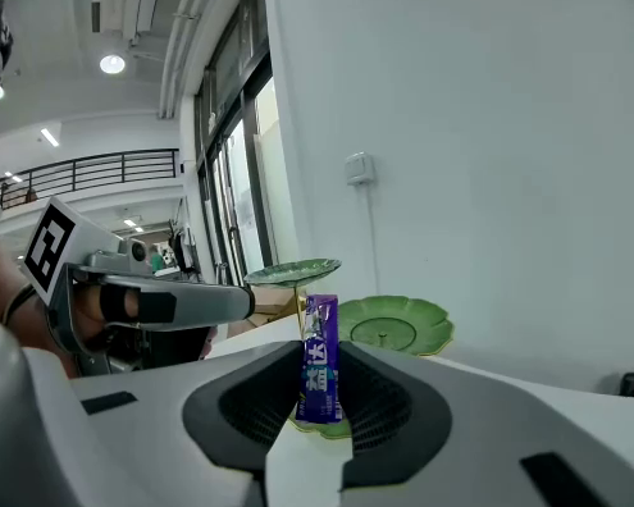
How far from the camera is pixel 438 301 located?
47.8 centimetres

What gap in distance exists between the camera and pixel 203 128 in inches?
122.92

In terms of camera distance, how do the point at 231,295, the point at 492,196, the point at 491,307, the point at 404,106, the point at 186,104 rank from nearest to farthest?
the point at 231,295 < the point at 492,196 < the point at 491,307 < the point at 404,106 < the point at 186,104

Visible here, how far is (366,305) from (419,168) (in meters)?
0.378

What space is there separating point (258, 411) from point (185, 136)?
202.84 inches

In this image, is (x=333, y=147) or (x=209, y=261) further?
(x=209, y=261)

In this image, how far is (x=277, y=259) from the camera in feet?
5.984

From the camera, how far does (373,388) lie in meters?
0.073

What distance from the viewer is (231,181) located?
226.5 centimetres

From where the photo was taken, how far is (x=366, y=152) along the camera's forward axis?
54.9 cm

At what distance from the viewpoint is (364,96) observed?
1.636 feet

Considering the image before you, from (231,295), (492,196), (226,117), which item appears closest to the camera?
(231,295)

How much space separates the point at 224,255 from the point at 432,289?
323.2 cm

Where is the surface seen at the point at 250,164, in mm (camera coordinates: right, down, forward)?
(-630, -836, 1675)

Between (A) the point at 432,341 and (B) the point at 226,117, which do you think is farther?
(B) the point at 226,117

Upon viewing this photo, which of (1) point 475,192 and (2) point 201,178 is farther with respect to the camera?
(2) point 201,178

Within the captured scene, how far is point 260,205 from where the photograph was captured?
1749 mm

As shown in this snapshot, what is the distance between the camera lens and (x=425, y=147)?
0.419 m

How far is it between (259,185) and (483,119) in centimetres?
173.3

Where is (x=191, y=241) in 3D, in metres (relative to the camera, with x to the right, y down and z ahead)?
(-2.554, -0.242, 3.549)

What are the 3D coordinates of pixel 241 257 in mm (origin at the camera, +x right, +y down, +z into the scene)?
(-970, 58, 2391)

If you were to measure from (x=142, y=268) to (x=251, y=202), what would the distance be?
6.071 feet

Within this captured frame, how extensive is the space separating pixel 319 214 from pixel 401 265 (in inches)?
14.74
